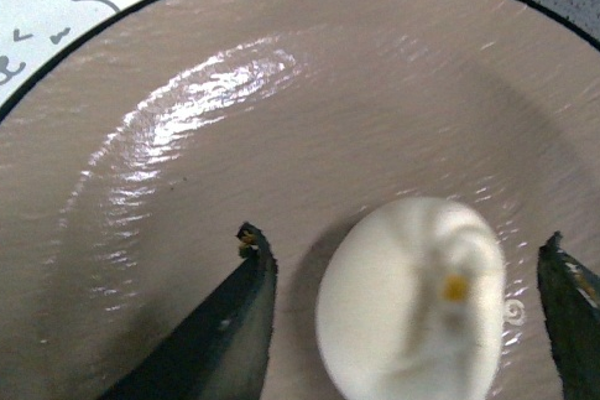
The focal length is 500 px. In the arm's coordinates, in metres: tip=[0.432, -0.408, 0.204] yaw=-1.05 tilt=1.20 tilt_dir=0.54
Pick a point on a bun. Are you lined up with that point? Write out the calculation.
Bun: at (408, 311)
Where the gripper would land if lowered straight down: (396, 298)
Offset right in the picture ~ 0.003 m
Offset up in the picture ~ -0.003 m
Picture right, in the arm's axes = (cos(yaw), sin(yaw)) = (cos(-1.05), sin(-1.05)) = (0.498, -0.867)
Picture up, in the arm's axes = (-sin(yaw), cos(yaw)) = (0.867, 0.498)
Move = offset right * picture right + offset up * picture up = 0.003 * (0.498, -0.867) + (-0.003) * (0.867, 0.498) = (-0.001, -0.004) m
Goal = tip + move = (0.432, -0.408) + (-0.001, -0.004) = (0.431, -0.412) m
Distance to move = sqrt((-0.001)**2 + (-0.004)**2) = 0.004 m
Lined up (within 0.02 m)? 0.004 < 0.02, so yes
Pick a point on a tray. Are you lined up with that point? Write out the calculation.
Tray: at (19, 15)
Where the gripper would land if lowered straight down: (396, 298)
Offset right in the picture ~ -0.180 m
Offset up in the picture ~ 0.161 m
Picture right, in the arm's axes = (cos(yaw), sin(yaw)) = (cos(-1.05), sin(-1.05)) = (0.498, -0.867)
Picture up, in the arm's axes = (-sin(yaw), cos(yaw)) = (0.867, 0.498)
Move = offset right * picture right + offset up * picture up = -0.180 * (0.498, -0.867) + 0.161 * (0.867, 0.498) = (0.050, 0.236) m
Goal = tip + move = (0.432, -0.408) + (0.050, 0.236) = (0.482, -0.172) m
Distance to move = sqrt(0.050**2 + 0.236**2) = 0.241 m
Lined up (within 0.02 m)? 0.241 >= 0.02, so no
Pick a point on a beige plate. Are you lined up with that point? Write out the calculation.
Beige plate: at (332, 77)
Where the gripper would land if lowered straight down: (396, 298)
Offset right in the picture ~ -0.019 m
Offset up in the picture ~ 0.092 m
Picture right, in the arm's axes = (cos(yaw), sin(yaw)) = (cos(-1.05), sin(-1.05)) = (0.498, -0.867)
Picture up, in the arm's axes = (-sin(yaw), cos(yaw)) = (0.867, 0.498)
Move = offset right * picture right + offset up * picture up = -0.019 * (0.498, -0.867) + 0.092 * (0.867, 0.498) = (0.070, 0.062) m
Goal = tip + move = (0.432, -0.408) + (0.070, 0.062) = (0.502, -0.346) m
Distance to move = sqrt(0.070**2 + 0.062**2) = 0.094 m
Lined up (within 0.02 m)? 0.094 >= 0.02, so no
